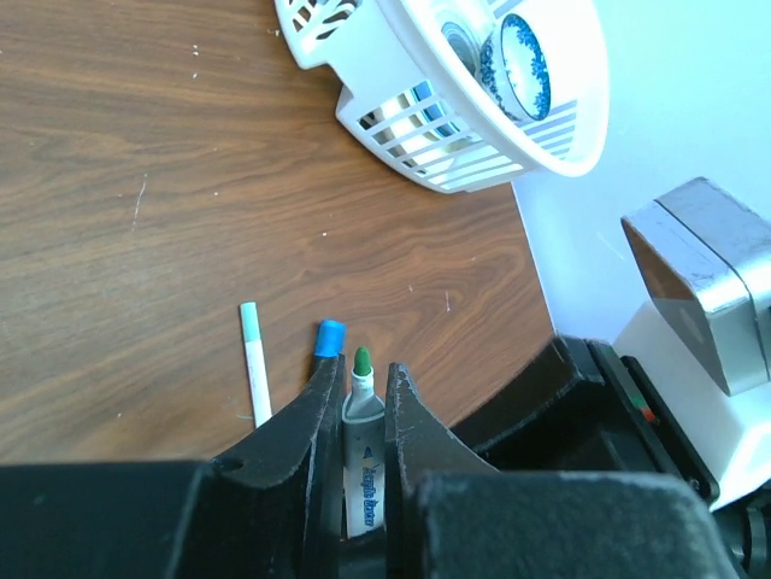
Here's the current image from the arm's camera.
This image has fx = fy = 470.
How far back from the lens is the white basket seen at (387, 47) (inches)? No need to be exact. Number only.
15

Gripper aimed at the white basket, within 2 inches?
yes

